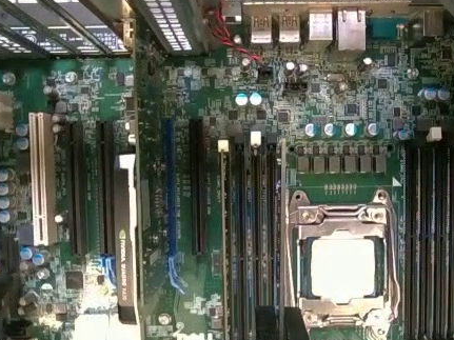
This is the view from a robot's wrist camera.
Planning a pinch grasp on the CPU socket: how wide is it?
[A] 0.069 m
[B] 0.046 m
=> [A] 0.069 m
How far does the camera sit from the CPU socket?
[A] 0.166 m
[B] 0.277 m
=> [B] 0.277 m
